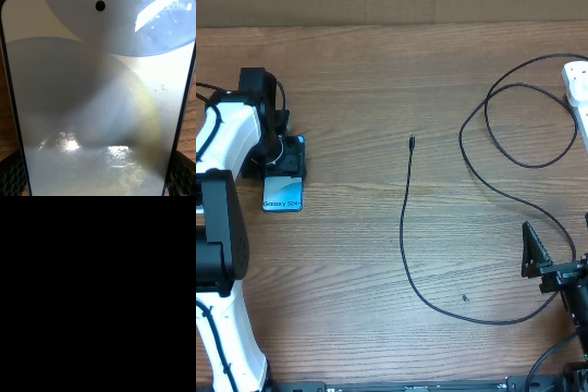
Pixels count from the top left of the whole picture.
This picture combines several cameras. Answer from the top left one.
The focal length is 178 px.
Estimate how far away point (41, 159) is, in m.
0.082
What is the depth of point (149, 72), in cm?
6.5
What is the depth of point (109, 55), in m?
0.063
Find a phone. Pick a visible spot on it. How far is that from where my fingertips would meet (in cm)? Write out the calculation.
Where the fingertips would meet: at (90, 160), depth: about 9.5 cm
Phone: at (99, 109), depth: about 7.2 cm
Forward = object depth - fingertip depth = 7.2 - 9.5 = -2.3 cm
Right of the fingertips: about 0.4 cm
Down from the fingertips: about -2.9 cm
Straight-line distance = sqrt(forward^2 + right^2 + down^2) = sqrt((-2.3)^2 + 0.4^2 + (-2.9)^2) = 3.7 cm
